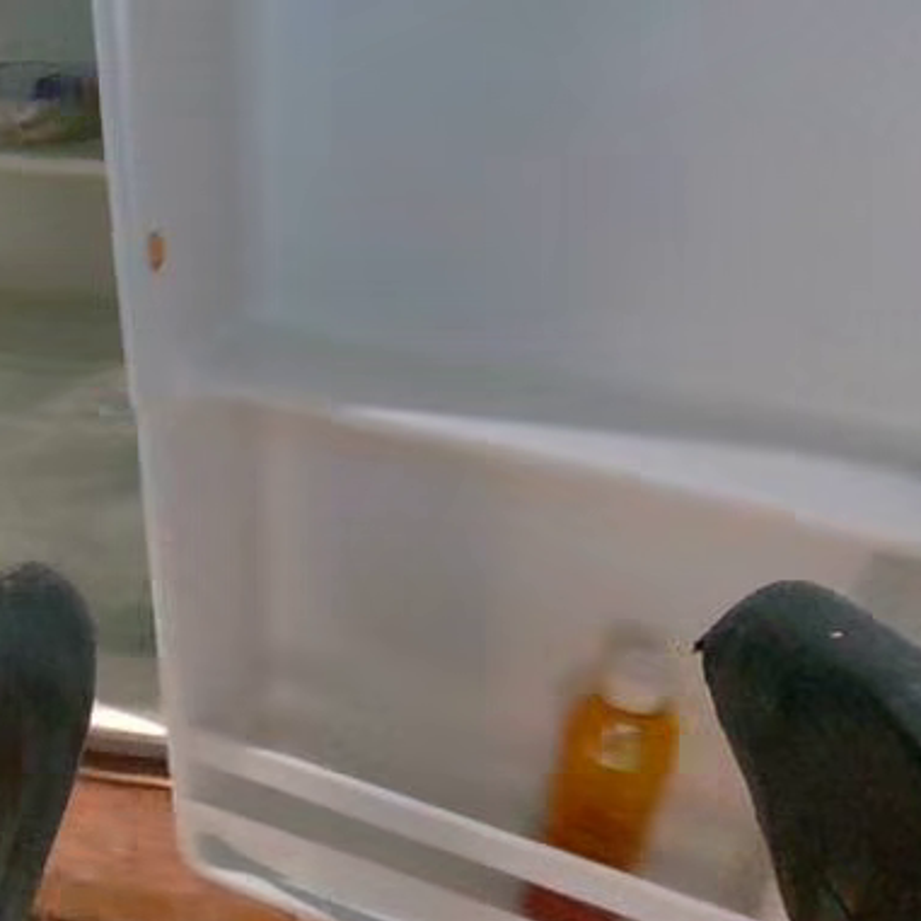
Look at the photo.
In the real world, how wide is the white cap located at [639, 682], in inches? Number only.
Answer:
1.2
